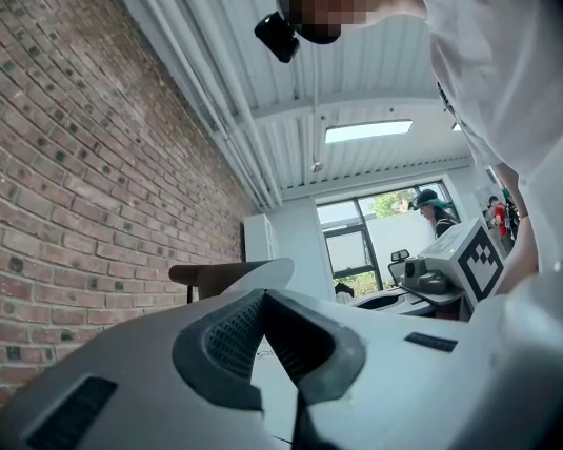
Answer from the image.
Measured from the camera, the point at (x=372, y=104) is 1406 mm away.
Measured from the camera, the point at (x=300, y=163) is 2641 mm away.
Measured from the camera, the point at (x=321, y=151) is 2387 mm away.
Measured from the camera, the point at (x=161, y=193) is 689 mm away.
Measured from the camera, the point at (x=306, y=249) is 2935 mm away.
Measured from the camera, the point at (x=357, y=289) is 2853 mm away.
